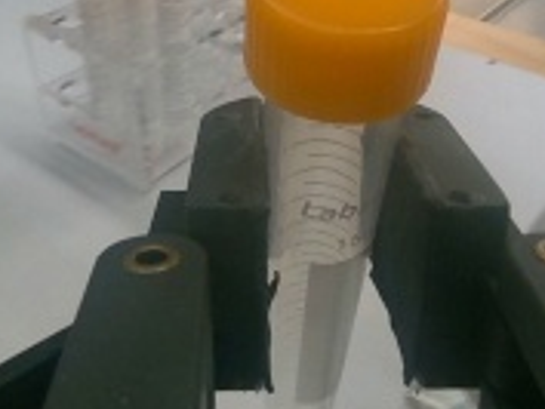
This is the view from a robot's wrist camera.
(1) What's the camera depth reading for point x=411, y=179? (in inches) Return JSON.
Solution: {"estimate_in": 3.3}
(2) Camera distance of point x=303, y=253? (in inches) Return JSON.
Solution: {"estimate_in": 3.6}
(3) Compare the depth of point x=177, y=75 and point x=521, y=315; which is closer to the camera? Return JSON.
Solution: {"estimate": "point x=521, y=315"}
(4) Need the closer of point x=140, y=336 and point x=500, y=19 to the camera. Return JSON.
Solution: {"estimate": "point x=140, y=336"}
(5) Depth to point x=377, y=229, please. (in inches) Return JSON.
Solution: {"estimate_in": 3.8}
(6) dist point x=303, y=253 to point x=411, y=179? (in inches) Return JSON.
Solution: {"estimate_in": 0.7}
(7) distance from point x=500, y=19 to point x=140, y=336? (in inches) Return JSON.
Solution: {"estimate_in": 87.9}
